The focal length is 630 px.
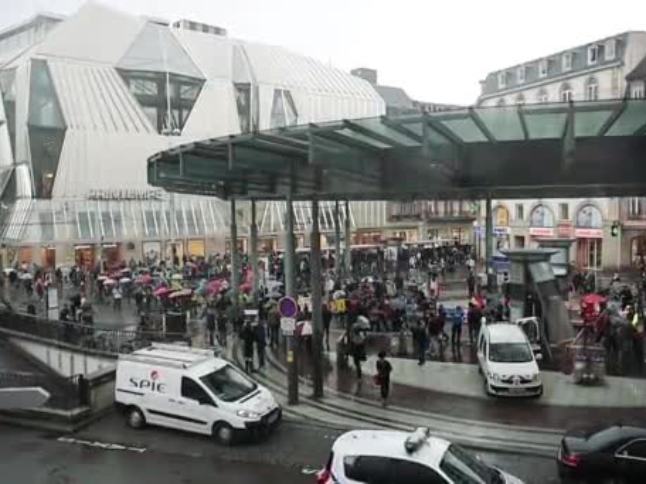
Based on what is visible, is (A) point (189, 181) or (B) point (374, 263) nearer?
(A) point (189, 181)

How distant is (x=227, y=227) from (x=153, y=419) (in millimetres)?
43864

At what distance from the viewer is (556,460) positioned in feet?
37.2

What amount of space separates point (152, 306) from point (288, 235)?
1481 cm

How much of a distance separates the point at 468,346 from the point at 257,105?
143ft

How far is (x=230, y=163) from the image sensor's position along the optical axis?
15.4 m

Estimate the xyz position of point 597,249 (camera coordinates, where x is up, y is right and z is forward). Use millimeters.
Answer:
(-620, 21879, 49884)

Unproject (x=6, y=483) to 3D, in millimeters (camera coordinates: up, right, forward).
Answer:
(-4145, -5434, 10795)

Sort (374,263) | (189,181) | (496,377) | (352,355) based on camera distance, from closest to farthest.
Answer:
(496,377), (352,355), (189,181), (374,263)

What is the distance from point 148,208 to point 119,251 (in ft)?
15.3

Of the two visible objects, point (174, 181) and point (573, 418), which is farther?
point (174, 181)

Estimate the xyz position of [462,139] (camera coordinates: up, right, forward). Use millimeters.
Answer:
(2252, 3059, 13722)

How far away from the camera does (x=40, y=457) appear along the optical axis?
12.1 metres

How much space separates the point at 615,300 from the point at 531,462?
1726 centimetres

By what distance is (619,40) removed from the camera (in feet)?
156

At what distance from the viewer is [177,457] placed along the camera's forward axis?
11941 mm

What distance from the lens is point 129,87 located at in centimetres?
5374

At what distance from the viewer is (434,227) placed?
71166mm

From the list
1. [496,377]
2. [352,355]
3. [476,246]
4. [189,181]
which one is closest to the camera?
[496,377]

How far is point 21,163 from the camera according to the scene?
49474 mm

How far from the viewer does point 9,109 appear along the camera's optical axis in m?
50.7

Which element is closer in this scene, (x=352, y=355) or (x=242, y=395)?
(x=242, y=395)

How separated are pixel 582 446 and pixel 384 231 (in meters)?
58.9
